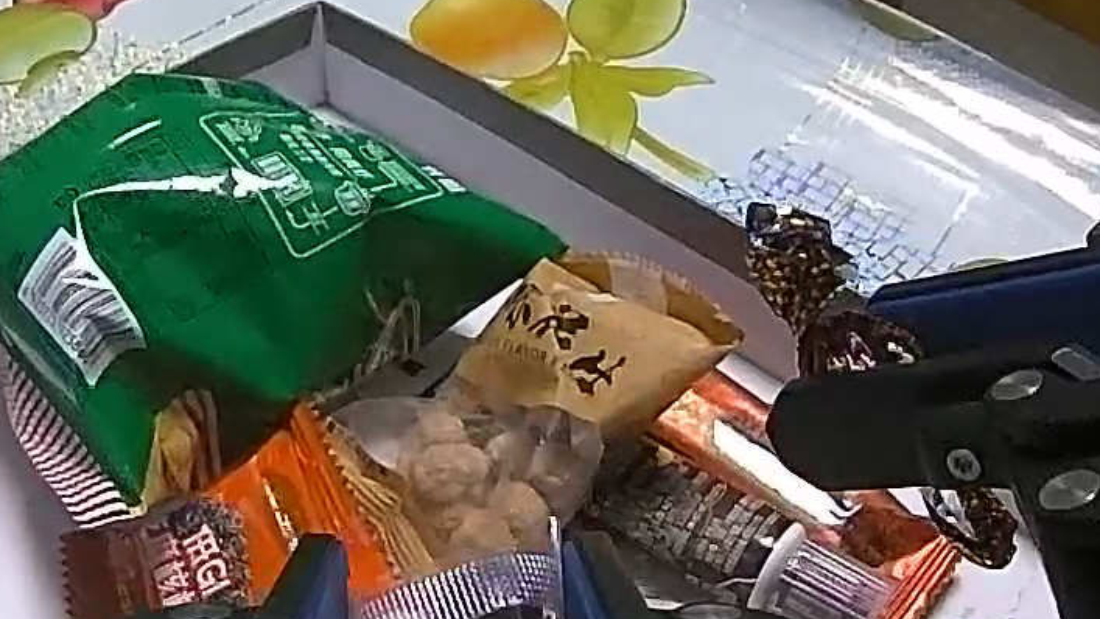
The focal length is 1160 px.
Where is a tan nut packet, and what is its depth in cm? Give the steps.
Location: (604, 338)
Endpoints: (514, 289), (667, 404)
Size in the image = sqrt((667 - 514)**2 + (404 - 289)**2) = 191 px
True size ~ 4.0 cm
Distance from the camera = focal length * true size / size in the image = 1160 * 4.0 / 191 = 24.3 cm
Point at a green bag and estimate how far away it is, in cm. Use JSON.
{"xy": [198, 254], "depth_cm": 23.4}
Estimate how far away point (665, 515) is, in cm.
24.5
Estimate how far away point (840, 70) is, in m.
0.382
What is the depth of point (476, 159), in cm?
33.7
